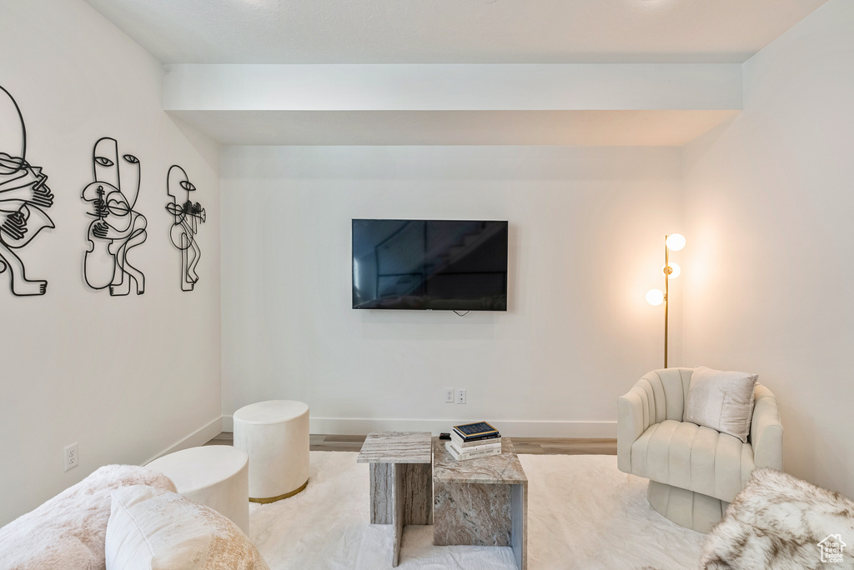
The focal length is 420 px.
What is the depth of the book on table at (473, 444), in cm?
200.0
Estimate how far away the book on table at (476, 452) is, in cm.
199.9
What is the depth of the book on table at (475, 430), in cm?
203.1
